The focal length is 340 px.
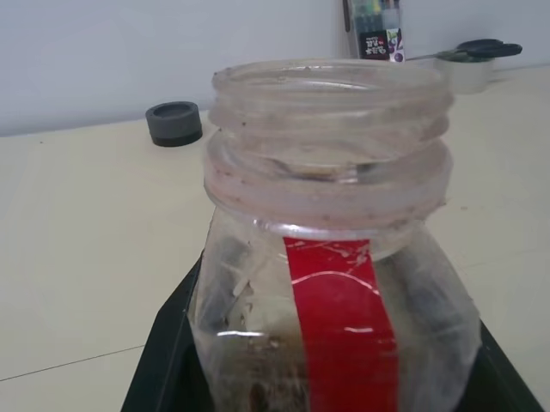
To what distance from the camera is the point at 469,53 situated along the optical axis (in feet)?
1.615

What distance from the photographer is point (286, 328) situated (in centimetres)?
7.5

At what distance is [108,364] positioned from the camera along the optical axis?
181mm

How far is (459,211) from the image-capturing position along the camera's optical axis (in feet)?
0.802

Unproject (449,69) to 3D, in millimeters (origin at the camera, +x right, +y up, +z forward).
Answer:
(259, 207, 492)

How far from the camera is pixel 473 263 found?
0.221m

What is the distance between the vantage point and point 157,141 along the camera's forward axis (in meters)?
0.402

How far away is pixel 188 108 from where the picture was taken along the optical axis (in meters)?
0.413

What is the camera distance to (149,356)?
0.207 feet

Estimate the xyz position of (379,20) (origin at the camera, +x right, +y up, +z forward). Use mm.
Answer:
(141, 254, 447)

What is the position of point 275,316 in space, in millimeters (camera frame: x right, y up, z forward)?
(0, -25, 78)

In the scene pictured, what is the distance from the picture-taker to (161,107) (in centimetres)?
41.9
